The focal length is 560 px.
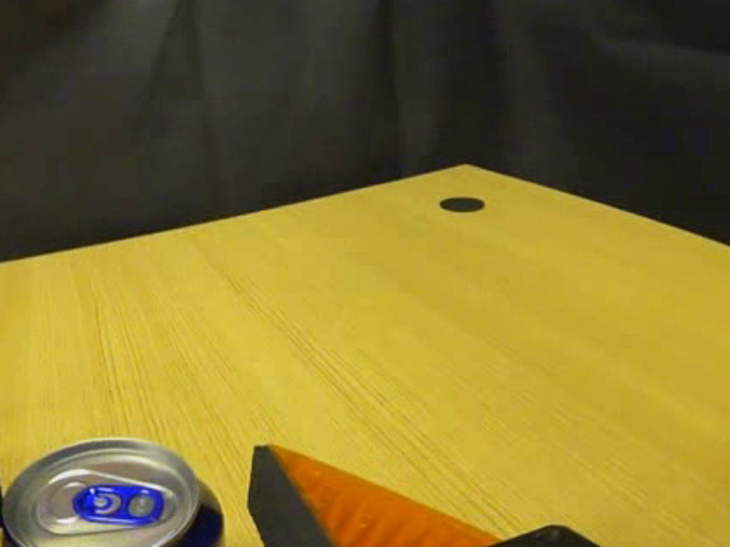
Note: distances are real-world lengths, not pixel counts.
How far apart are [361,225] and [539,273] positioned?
205 mm

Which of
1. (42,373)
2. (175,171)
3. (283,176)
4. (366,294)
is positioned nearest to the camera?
(42,373)

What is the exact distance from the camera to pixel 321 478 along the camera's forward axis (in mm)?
135

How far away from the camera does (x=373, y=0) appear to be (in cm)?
67.8

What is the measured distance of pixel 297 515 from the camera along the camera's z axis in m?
0.125

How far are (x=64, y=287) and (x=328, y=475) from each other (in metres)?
0.400

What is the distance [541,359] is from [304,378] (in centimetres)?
15.5

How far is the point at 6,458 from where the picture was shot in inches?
9.18

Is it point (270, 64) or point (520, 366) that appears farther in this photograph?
point (270, 64)

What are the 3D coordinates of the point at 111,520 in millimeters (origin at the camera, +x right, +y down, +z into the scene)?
(-55, 74, 116)

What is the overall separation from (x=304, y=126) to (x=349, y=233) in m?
0.238

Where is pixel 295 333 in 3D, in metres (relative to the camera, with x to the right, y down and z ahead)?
(-0.047, 0.047, 0.380)

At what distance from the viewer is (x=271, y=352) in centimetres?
35.6

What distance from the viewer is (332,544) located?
10.7cm

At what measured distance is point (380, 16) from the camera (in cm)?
69.5

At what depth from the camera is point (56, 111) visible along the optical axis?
50.5cm

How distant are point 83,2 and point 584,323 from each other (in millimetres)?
607

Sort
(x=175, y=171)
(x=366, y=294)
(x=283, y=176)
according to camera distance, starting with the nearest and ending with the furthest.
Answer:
(x=366, y=294), (x=175, y=171), (x=283, y=176)

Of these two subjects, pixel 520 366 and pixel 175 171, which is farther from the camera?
pixel 175 171

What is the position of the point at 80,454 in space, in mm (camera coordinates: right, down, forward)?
(-73, 60, 130)

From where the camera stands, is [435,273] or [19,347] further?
[435,273]

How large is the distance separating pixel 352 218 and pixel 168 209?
243 millimetres

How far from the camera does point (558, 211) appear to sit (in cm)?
58.6
